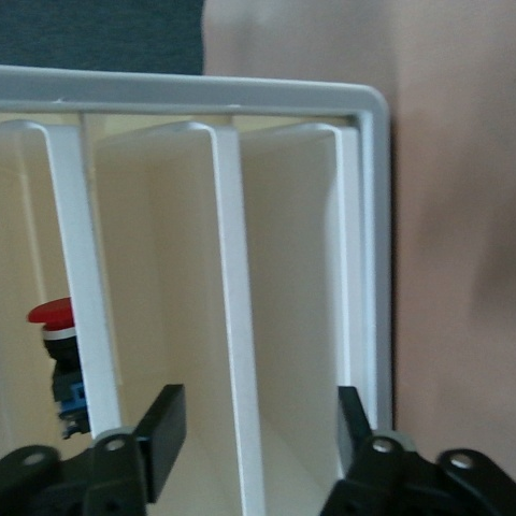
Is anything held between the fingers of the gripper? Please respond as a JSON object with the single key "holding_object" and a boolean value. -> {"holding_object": false}
how much do i slide the jaws over and up or down so they're lined up on the red-capped switch @ [54, 344]
Measure in cm. -> Left: 11.9 centimeters, then up: 1.0 centimeters
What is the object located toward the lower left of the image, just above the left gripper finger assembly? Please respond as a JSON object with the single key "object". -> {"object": "push-button switch with a red cap"}
what depth is the red-capped switch @ [54, 344] at
Measure in cm. -> 23.2 centimeters
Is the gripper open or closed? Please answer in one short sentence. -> The gripper is open.
